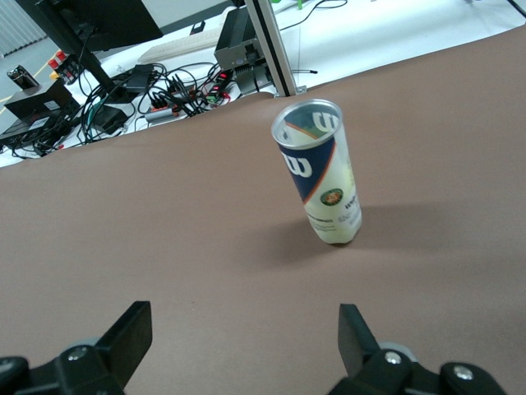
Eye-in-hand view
Width-wise, the can comes in at 71 mm.
From where the picture was taken, the can is about 372 mm away.
